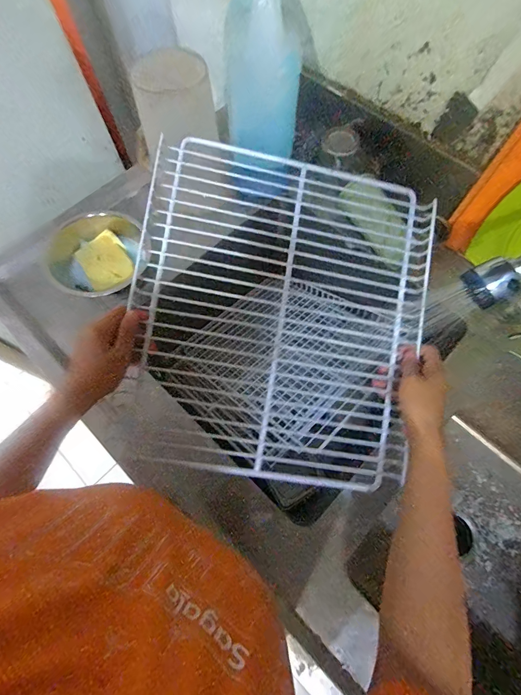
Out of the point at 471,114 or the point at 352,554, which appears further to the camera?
the point at 471,114

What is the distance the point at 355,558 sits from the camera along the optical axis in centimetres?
44.3

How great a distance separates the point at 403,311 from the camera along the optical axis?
456 mm

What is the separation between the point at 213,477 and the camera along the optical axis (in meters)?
0.411

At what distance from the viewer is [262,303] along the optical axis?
0.431m

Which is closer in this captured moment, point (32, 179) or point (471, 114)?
point (471, 114)

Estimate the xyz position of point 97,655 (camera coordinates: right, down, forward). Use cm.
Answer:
(-9.7, 18.4, 19.6)

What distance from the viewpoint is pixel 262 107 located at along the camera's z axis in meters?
0.536

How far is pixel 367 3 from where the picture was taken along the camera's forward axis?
1.771 ft

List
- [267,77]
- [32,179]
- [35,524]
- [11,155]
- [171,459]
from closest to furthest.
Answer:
[35,524] → [171,459] → [267,77] → [11,155] → [32,179]

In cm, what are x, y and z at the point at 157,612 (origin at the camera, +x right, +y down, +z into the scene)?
(-7.1, 18.4, 22.8)

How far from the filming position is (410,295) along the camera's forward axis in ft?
1.492

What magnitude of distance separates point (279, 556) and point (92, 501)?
269 mm

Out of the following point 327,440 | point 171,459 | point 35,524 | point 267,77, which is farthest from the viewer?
point 267,77

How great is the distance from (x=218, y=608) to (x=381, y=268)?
0.422m

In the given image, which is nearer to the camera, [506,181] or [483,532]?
[506,181]

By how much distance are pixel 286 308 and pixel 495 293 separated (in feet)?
0.775

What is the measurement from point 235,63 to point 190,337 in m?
0.411

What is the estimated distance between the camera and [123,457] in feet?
1.259

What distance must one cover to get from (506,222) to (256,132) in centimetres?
43.5

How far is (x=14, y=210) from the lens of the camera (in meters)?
0.647

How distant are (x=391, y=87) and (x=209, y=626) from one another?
2.591 feet

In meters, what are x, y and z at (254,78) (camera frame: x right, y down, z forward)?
(-0.009, -0.409, 0.500)
